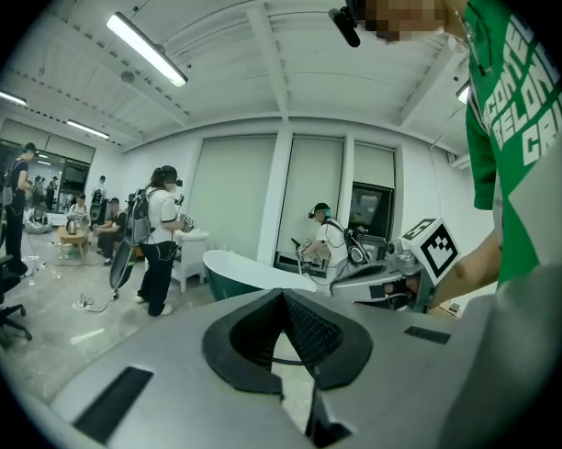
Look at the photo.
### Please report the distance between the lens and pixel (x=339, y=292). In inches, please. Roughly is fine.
7

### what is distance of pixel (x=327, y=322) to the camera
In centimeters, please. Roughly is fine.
6

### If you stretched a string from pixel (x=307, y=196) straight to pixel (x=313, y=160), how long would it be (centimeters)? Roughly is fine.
57

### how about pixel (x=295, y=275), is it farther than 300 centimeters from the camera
No

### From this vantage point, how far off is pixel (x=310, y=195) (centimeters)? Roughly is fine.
190

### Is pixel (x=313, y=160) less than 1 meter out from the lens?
No

